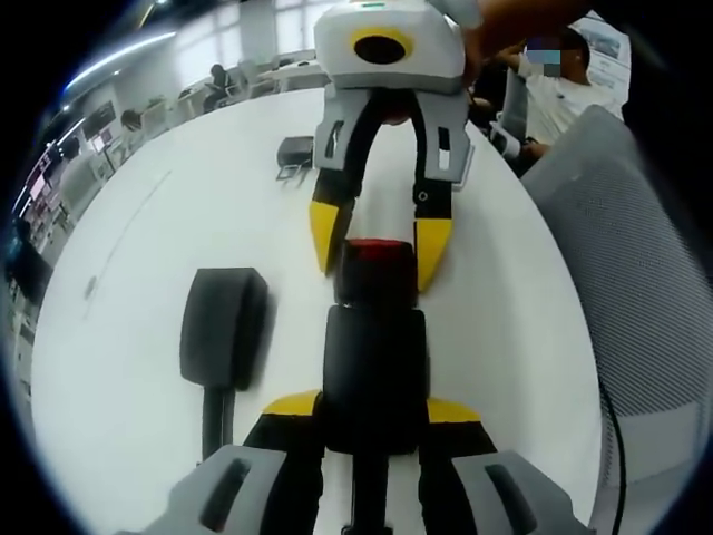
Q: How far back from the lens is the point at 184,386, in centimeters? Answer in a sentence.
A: Along the camera's viewing axis, the point at 184,386 is 11.6 centimeters out.
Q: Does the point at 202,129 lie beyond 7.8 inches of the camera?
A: yes
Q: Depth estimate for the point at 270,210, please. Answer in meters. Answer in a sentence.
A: In this image, the depth of the point at 270,210 is roughly 0.199 meters.
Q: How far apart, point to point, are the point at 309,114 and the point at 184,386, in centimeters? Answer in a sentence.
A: Between the point at 309,114 and the point at 184,386, the distance is 46.2 centimeters.
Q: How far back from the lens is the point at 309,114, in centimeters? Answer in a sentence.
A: The range from the camera to the point at 309,114 is 35.2 centimeters.
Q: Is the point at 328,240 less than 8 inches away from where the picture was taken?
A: yes
